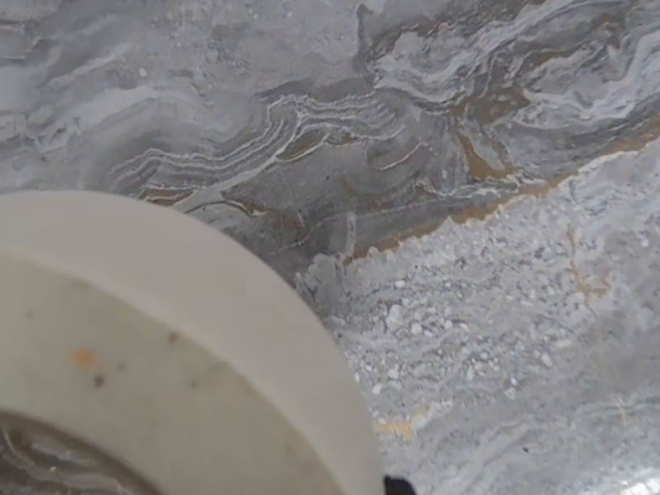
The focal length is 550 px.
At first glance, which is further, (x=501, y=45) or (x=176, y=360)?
(x=501, y=45)

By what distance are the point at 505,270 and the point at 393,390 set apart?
47 millimetres

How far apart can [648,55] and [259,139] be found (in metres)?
0.12

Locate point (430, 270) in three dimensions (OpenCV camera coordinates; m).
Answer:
(0.030, 0.006, 0.167)

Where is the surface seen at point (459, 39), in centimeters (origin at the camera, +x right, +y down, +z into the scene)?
(3.9, -5.8, 16.1)

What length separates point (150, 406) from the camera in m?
0.06

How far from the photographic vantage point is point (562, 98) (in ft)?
0.52

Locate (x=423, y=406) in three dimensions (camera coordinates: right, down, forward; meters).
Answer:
(0.028, 0.044, 0.170)

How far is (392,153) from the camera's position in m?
0.17

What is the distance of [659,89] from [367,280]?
98mm

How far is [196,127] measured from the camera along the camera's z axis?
17.3 cm

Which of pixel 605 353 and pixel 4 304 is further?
pixel 605 353

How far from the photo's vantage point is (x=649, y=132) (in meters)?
0.16

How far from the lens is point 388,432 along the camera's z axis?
0.17 metres

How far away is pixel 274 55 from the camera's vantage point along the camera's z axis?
0.17m

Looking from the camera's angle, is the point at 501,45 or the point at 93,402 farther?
the point at 501,45

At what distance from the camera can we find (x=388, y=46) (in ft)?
0.54

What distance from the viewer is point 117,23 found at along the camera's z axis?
0.17 metres

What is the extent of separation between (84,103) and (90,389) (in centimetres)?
14.1

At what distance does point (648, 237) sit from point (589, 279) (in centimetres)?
2.0

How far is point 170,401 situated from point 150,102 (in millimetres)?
134
